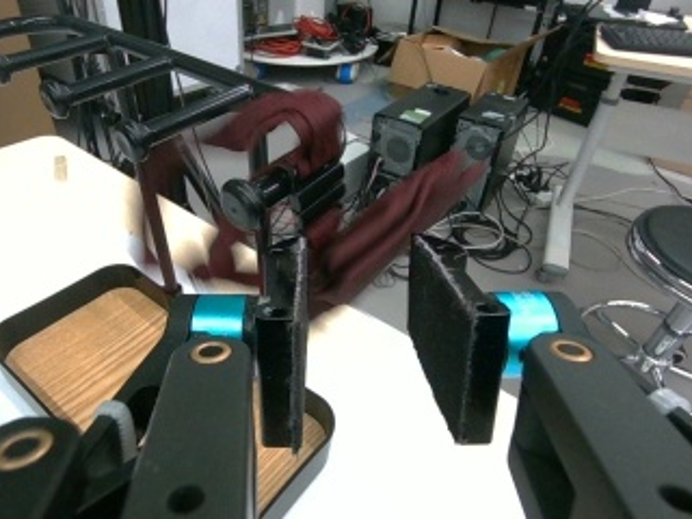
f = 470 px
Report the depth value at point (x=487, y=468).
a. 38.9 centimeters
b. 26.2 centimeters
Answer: b
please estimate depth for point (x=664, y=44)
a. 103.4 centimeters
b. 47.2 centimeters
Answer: a
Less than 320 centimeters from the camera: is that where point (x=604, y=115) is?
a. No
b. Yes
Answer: b
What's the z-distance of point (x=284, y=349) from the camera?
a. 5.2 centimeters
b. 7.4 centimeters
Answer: b
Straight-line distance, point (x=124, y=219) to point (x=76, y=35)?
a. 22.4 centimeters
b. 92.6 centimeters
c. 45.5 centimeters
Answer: a
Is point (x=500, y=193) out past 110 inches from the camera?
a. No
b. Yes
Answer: a
